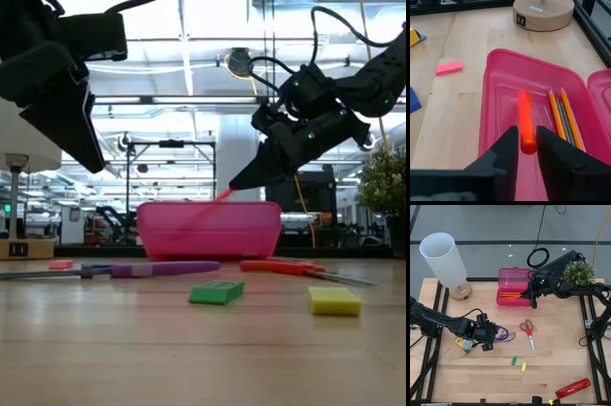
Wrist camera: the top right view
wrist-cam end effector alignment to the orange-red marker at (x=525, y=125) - 0 mm to the left, 2 mm up
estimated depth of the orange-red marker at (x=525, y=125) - 112 mm
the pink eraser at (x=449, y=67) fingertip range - 259 mm
